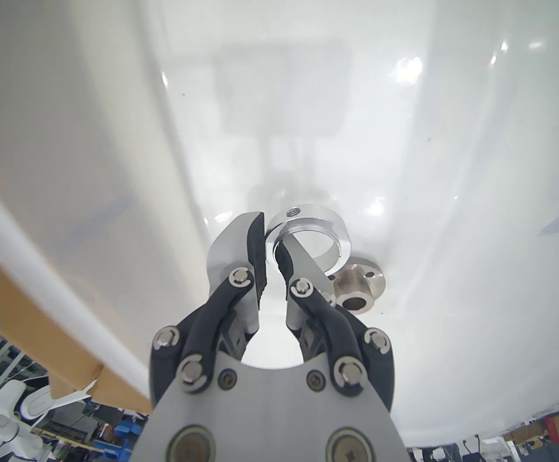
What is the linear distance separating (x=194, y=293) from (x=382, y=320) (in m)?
0.192

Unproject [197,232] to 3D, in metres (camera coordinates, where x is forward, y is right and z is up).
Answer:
(0.163, -0.059, 0.001)

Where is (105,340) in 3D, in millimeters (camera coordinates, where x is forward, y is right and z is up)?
(83, -70, -44)

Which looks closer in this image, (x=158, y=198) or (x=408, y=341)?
(x=158, y=198)

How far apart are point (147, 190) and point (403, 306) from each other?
240 mm

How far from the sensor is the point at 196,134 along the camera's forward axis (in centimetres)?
12.2

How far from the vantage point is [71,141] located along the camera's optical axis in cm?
10.3

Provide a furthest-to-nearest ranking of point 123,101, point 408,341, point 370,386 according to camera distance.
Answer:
point 408,341 > point 123,101 > point 370,386

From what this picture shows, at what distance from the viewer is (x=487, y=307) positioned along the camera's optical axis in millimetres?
181

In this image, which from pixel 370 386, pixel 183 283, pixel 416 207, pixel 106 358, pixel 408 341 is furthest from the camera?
pixel 408 341

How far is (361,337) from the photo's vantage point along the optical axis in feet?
0.247

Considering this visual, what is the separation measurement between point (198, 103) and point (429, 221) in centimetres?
16.5

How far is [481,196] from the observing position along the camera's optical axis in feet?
0.413

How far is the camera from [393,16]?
85 millimetres

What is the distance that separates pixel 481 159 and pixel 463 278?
3.97 inches

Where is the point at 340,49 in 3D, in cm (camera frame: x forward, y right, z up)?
(9.4, 3.2, 8.8)

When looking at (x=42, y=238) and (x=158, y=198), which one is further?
(x=158, y=198)

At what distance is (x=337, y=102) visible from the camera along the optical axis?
0.107 metres

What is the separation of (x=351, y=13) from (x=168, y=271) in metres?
0.205

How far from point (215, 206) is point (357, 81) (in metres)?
0.111

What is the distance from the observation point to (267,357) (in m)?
0.273

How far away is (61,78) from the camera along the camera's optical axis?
0.310 feet

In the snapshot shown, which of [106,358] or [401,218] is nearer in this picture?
[106,358]
